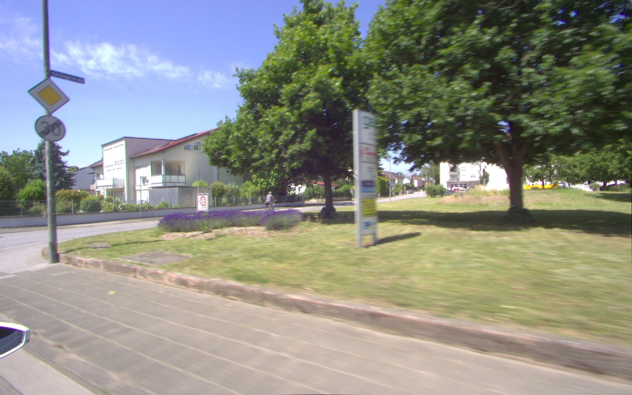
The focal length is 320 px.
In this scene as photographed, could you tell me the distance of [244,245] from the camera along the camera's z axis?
7.83 m

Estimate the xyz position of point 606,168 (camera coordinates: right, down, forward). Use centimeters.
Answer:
(2534, -300, 2824)

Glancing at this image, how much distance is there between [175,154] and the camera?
125ft

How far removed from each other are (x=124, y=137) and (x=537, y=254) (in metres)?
46.3

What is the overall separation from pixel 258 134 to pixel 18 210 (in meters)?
16.1

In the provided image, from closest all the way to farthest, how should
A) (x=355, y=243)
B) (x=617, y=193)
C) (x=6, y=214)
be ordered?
(x=355, y=243) → (x=6, y=214) → (x=617, y=193)

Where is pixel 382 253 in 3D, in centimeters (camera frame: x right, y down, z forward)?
(126, 92, 618)

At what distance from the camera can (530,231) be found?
9.67 metres

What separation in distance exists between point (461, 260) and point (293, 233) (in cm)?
564

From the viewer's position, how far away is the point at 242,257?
6.22 m

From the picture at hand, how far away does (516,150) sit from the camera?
11.8 meters

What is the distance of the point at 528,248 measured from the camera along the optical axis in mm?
6674

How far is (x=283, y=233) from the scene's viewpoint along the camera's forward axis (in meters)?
9.94

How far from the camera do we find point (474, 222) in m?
12.4

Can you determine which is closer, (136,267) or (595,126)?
(136,267)

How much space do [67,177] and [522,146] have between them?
238ft

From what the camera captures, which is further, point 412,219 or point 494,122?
point 412,219

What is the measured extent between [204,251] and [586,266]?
689cm

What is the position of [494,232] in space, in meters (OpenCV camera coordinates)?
(5.12, 0.81, 9.29)

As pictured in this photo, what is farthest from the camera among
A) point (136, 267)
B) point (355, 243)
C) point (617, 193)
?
point (617, 193)

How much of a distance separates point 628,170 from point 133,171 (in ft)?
169

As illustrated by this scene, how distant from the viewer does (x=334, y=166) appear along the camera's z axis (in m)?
15.2

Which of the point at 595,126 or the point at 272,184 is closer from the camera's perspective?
the point at 595,126
